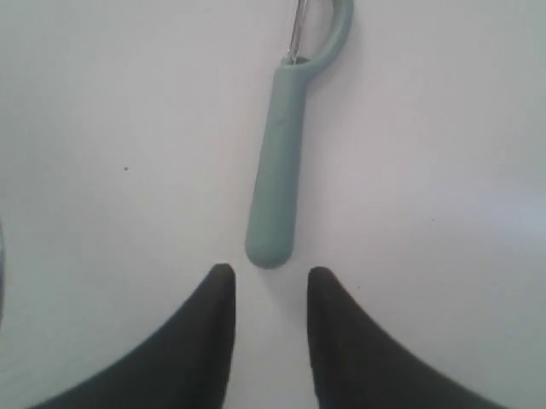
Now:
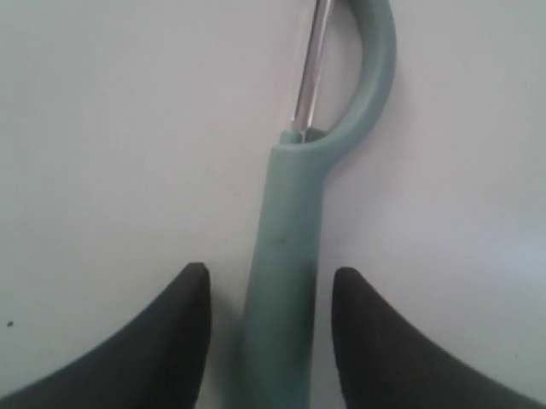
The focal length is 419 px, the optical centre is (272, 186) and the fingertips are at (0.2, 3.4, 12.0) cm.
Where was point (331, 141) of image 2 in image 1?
[313, 63]
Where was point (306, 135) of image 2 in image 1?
[296, 60]
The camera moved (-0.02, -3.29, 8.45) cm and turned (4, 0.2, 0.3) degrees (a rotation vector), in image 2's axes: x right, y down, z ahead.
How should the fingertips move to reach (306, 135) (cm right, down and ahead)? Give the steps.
In image 1: (296, 60)
Lens distortion: small
With the camera's turn undone = (296, 60) rotated by (-4, -0.2, -0.3) degrees = (294, 91)
Disparity in y = 91 - 135 = -44 px
Pixels from centre = 91 - 186 = -95 px
Depth = (focal length * move down - pixels from centre * move ahead) / disparity = (419 * (-3.29) - (-95) * 8.45) / (-44) = (-1378.51 - (-802.75)) / (-44) = -575.76 / (-44) = 13.1 cm
Right of the camera = (x - centre x) * depth / focal length = (306 - 272) * 13.1 / 419 = 1.1 cm
Down from the camera = (y - centre y) * depth / focal length = (135 - 186) * 13.1 / 419 = -1.6 cm
From the fingertips = (right, down, depth) - fingertips = (1.1, -1.6, 13.1) - (0.2, 3.4, 12.0) = (0.9, -5.0, 1.1) cm
Between the fingers? no
